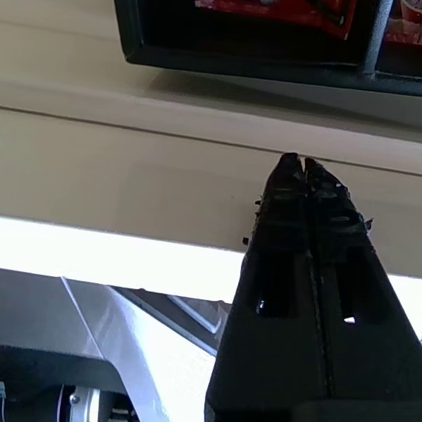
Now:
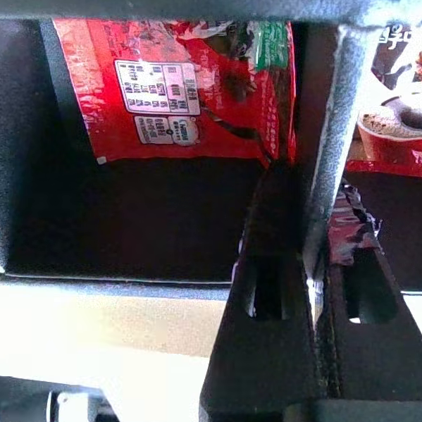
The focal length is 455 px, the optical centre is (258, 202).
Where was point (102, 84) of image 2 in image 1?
out of view
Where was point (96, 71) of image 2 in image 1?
out of view
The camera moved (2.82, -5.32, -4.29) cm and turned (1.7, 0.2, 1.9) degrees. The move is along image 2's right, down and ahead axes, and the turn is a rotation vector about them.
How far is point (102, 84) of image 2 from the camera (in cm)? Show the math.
Match in image 1: out of view, so can't triangulate
Estimated depth ≈ 19.7 cm
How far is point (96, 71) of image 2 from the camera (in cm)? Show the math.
Match in image 1: out of view, so can't triangulate
Estimated depth ≈ 19.2 cm
